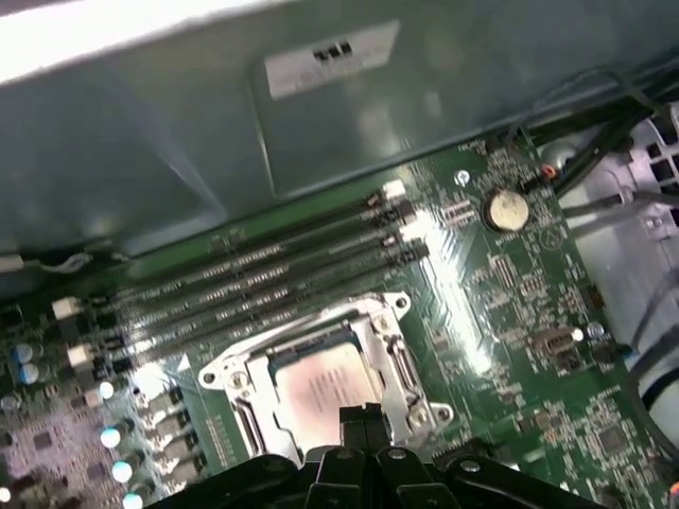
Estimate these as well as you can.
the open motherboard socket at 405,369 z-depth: 19 cm.
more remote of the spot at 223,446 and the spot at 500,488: The spot at 223,446.
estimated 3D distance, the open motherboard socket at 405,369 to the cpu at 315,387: 4 cm.
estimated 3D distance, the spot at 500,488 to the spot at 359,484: 3 cm.
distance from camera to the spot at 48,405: 18 cm.
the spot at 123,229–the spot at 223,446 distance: 10 cm.
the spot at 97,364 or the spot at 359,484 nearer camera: The spot at 359,484.
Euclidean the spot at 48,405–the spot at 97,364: 4 cm.
